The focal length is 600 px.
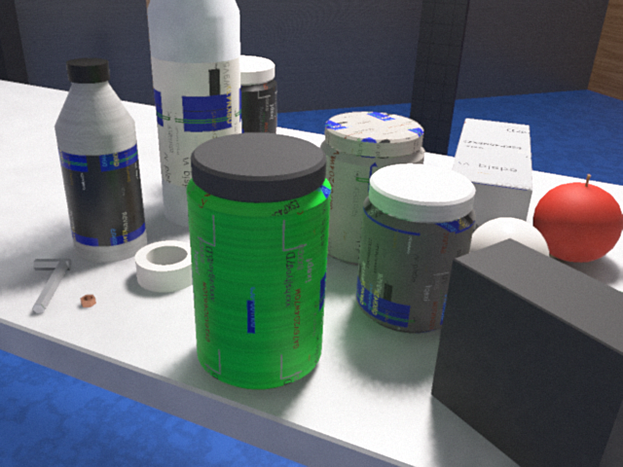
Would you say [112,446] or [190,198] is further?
[112,446]

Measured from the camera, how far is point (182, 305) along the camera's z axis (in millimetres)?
443

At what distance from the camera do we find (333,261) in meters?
0.509

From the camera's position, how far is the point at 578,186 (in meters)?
0.503

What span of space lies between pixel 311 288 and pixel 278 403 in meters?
0.073

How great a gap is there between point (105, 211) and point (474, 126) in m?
0.394

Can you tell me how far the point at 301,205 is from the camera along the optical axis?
31.4 centimetres

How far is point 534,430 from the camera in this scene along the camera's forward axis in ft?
0.996

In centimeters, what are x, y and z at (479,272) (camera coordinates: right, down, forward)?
(8.7, 2.0, 31.0)

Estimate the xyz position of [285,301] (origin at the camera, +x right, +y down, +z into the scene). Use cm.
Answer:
(-1.4, 3.8, 33.3)

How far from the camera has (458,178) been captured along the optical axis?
0.411 m

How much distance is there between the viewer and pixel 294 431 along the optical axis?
341mm

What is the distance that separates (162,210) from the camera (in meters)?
0.586

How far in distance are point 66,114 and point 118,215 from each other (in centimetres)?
8.6

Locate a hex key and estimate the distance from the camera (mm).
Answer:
(53, 281), 449 mm

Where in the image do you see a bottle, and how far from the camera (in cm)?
(99, 166), 45.6 cm

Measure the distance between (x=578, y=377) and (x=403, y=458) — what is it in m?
0.103

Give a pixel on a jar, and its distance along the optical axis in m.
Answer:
(258, 257), 0.316 m

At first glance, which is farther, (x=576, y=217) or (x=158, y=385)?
(x=576, y=217)

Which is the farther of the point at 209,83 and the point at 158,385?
the point at 209,83
